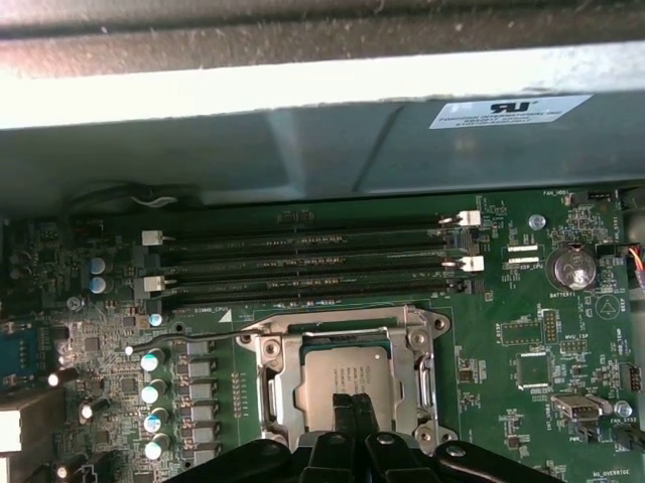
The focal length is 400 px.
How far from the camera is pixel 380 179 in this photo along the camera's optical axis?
0.520 ft

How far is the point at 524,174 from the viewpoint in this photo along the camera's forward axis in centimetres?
16.4

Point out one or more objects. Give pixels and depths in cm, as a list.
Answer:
- silver cpu cover (271,376): 18.8 cm
- green motherboard (524,343): 19.4 cm

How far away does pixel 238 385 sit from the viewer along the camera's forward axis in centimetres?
19.2

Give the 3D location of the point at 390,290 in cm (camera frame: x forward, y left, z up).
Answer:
(19.1, -3.2, -2.1)

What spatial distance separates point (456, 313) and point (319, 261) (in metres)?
0.071

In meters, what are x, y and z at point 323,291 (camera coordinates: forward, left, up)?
(0.192, 0.000, -0.022)

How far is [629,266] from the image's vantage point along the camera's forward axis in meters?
0.197

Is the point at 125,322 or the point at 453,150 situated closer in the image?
the point at 453,150

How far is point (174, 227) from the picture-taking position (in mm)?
194

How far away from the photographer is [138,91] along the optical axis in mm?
46

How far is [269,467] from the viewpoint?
0.318ft

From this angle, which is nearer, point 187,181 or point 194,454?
point 187,181

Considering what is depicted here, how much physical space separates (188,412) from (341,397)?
0.284 ft

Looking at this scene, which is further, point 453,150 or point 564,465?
point 564,465

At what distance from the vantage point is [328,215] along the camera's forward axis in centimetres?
19.4

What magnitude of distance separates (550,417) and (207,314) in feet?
0.576

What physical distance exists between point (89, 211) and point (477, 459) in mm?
190
